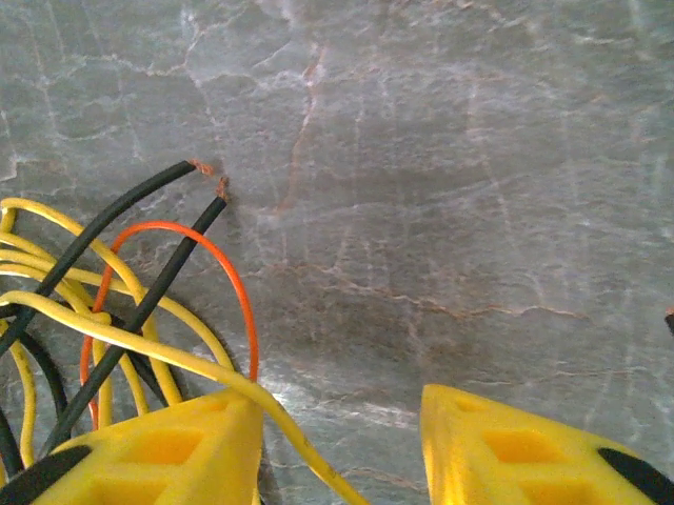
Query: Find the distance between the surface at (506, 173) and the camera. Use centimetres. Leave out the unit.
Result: 10
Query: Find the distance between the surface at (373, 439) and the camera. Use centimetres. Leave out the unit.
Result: 12
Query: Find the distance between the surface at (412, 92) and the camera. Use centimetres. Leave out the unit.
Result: 10
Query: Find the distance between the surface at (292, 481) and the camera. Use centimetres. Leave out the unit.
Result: 12
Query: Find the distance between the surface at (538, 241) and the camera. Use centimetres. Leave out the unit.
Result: 10
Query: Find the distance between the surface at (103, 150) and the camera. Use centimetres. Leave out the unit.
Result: 11
